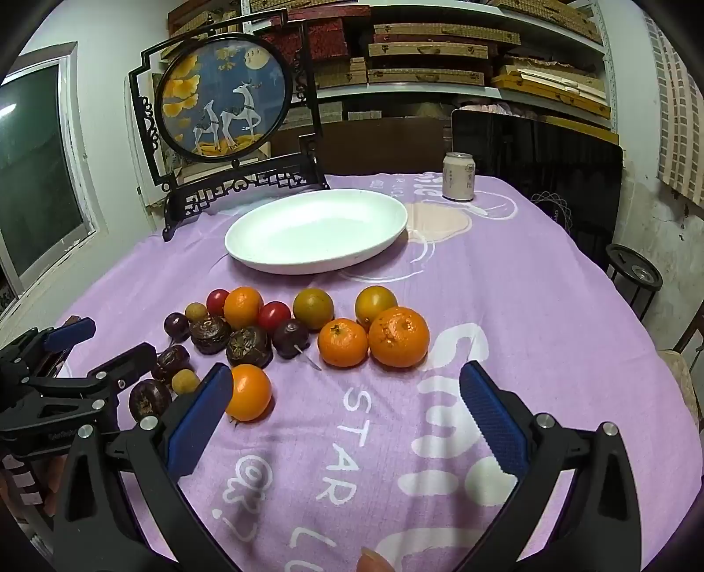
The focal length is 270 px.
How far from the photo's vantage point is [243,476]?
131 mm

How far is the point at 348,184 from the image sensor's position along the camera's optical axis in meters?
0.614

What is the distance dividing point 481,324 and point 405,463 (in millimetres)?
134

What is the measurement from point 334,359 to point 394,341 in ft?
0.153

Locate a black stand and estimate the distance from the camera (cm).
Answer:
(221, 101), 42.7 cm

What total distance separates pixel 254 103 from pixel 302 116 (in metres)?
0.771

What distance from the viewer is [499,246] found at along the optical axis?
31.3 cm

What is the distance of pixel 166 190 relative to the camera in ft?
1.636

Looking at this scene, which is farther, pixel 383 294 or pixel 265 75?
pixel 265 75

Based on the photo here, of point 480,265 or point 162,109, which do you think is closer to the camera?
point 480,265

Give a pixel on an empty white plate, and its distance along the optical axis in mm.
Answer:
(317, 231), 396 mm

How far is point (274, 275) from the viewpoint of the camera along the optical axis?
1.036 ft

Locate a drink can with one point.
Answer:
(459,175)

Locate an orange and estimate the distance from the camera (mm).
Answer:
(248,391), 159 mm

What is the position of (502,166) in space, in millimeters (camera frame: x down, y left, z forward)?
(-522, -665, 948)

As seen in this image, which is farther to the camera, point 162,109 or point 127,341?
point 162,109

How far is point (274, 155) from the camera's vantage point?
3.828 feet

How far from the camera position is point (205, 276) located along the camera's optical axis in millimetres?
330

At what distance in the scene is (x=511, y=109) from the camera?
0.921m

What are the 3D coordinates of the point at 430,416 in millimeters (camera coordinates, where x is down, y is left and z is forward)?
(83, -53, 157)

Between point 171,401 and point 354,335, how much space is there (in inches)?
5.98
